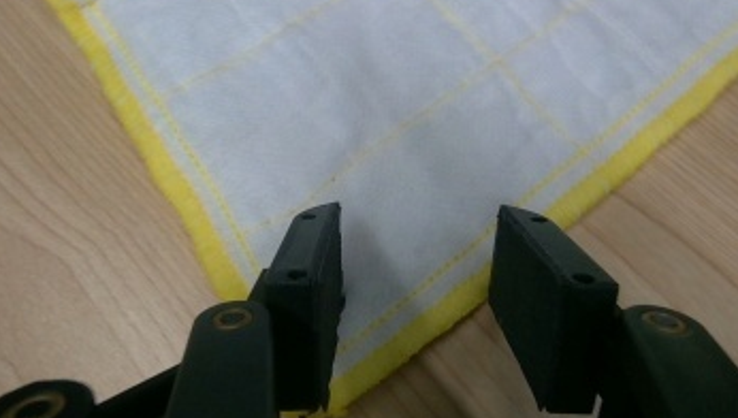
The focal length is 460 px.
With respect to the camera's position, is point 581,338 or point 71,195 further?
point 71,195

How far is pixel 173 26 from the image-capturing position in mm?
140

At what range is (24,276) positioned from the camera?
11.3 cm

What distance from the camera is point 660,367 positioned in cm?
5.4

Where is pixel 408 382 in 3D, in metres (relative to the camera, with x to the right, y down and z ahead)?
(0.009, 0.039, 0.103)

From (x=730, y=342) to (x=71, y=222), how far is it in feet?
0.54

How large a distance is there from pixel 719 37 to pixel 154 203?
0.17m

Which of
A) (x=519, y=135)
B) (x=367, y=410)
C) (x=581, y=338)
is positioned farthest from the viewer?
(x=519, y=135)

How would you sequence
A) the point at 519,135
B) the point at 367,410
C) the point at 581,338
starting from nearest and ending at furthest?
the point at 581,338
the point at 367,410
the point at 519,135

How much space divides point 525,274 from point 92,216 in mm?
106

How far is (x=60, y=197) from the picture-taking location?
0.396 ft

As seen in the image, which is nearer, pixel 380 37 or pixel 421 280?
pixel 421 280

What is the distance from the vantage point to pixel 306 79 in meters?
0.13

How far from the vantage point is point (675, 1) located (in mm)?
143

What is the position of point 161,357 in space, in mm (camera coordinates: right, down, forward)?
(-48, 34, 106)

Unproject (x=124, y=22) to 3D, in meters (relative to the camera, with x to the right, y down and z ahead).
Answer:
(-0.074, -0.056, 0.141)

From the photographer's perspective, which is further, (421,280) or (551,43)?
(551,43)

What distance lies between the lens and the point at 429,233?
116 mm

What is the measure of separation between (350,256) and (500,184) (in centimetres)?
4.4

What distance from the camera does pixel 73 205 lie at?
120 mm

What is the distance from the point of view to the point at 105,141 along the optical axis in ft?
0.41

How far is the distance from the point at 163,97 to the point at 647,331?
0.419 ft

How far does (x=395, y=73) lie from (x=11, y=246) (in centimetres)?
11.0
